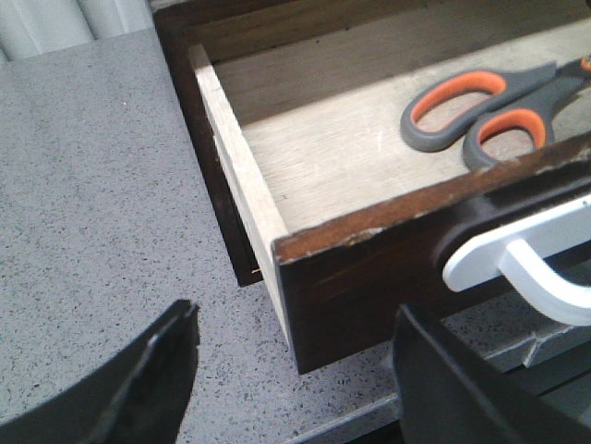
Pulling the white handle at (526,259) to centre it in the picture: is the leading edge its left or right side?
left

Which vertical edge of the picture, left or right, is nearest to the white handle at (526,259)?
right

